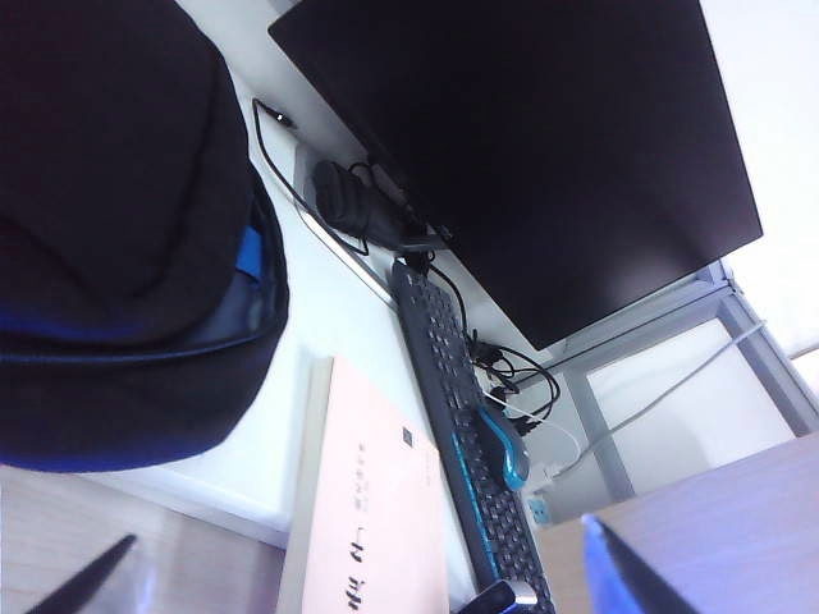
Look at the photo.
- The backpack near <117, 230> - right of the hand or not?
(1) Yes (2) No
- (2) No
- How far must I push the gripper forward so the fingertips line up with the backpack near <117, 230>?
(1) 5.4 inches (2) 1.3 inches (3) 3.4 inches (4) 2.1 inches
- (1) 5.4 inches
- What's the forward offset of the book near <373, 513> from the fingertips along the tool axis?
(1) 2.7 inches (2) 4.9 inches (3) 8.7 inches (4) 15.4 inches
- (3) 8.7 inches
